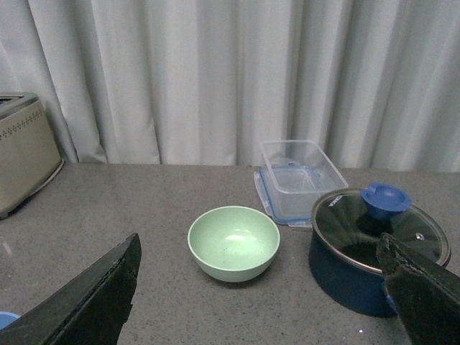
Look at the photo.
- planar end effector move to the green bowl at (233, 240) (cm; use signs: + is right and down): -0.3, +26.5
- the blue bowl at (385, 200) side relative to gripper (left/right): right
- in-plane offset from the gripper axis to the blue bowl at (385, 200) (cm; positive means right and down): +19.0, +14.0
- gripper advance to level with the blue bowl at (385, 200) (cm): 22.4
